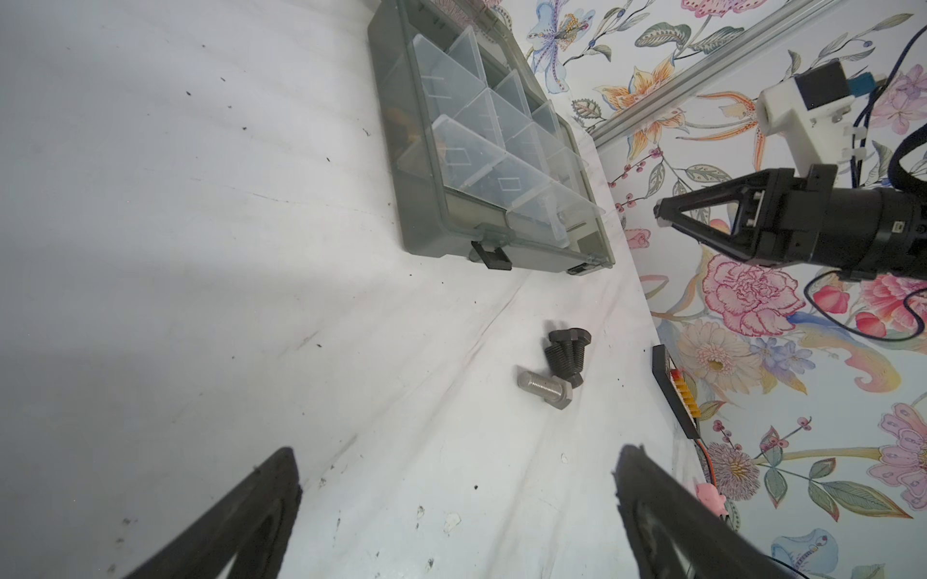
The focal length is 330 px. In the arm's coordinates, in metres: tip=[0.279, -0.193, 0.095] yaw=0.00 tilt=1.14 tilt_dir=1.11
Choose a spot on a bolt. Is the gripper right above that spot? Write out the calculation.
Bolt: at (552, 389)
Going straight down, the gripper lands at: (323, 469)
Offset right in the picture: about 0.180 m
Offset up in the picture: about 0.054 m
Picture right, in the arm's axes = (cos(yaw), sin(yaw)) = (cos(0.00), sin(0.00)) = (1.000, 0.000)
Picture up, in the arm's axes = (-sin(yaw), cos(yaw)) = (0.000, 1.000)
Move = offset right * picture right + offset up * picture up = 0.180 * (1.000, 0.000) + 0.054 * (0.000, 1.000) = (0.180, 0.054) m
Target = tip + move = (0.279, -0.193) + (0.180, 0.054) = (0.459, -0.139) m
Length of the move = sqrt(0.180^2 + 0.054^2) = 0.188 m
Lined up (within 0.02 m)? 0.188 >= 0.02, so no
